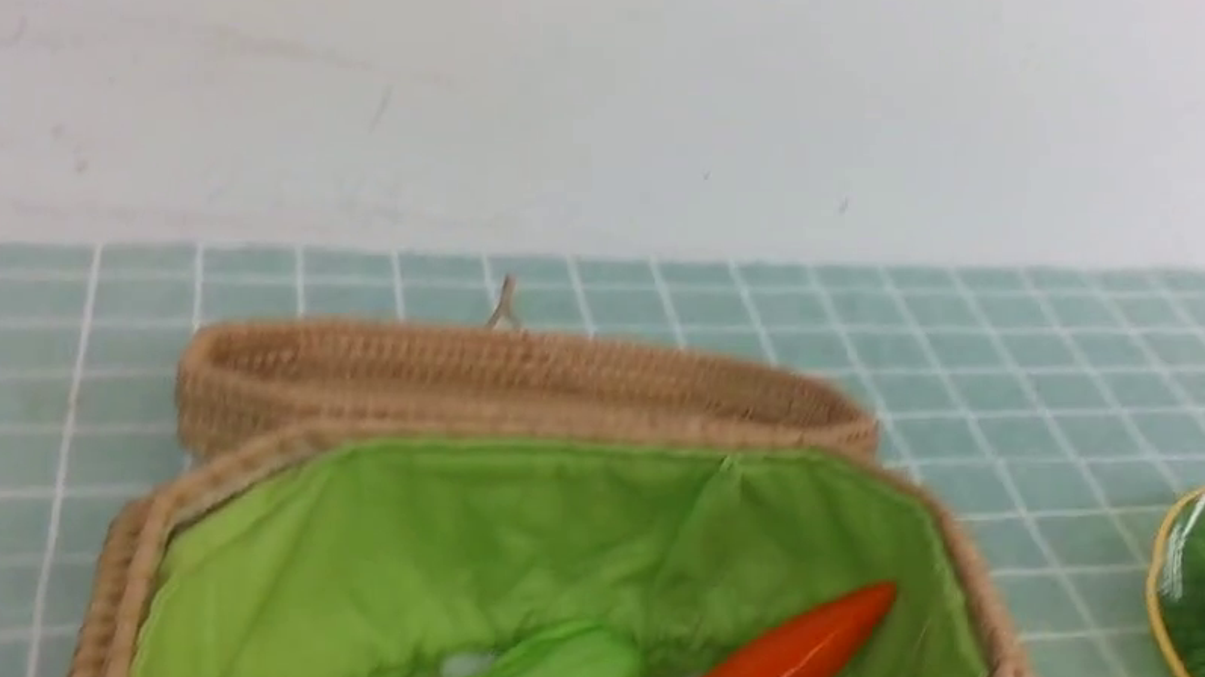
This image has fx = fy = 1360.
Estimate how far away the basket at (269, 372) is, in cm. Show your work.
Real size ≈ 24.3 cm
Opposite edges: (179, 367), (776, 367)
Size in pixels = 776 − 179 = 597 px
Depth = focal length × real size / size in pixels = 1360 × 24.3 / 597 = 55.4 cm
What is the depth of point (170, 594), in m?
0.389
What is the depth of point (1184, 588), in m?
0.610
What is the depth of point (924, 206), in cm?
80.3
